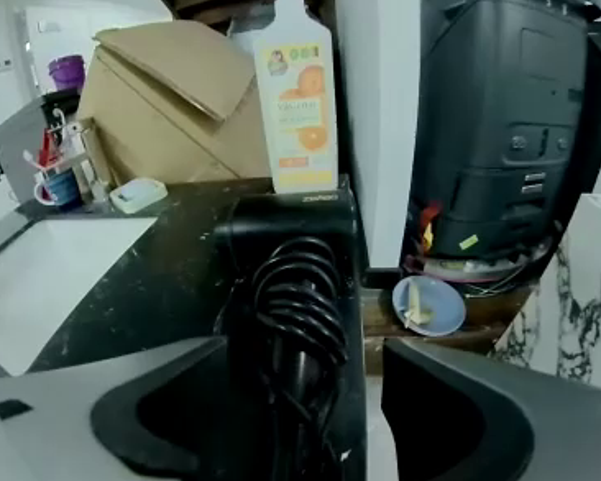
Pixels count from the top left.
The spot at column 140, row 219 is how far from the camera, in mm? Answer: Estimated at 360 mm.
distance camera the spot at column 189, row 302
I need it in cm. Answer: Maybe 21.3 cm.
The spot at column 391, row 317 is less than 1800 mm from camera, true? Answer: yep
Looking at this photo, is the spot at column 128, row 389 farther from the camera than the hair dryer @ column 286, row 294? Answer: nope
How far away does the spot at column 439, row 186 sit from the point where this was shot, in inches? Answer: The camera is 28.6 in from the spot at column 439, row 186.
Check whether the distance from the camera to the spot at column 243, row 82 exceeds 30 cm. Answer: yep
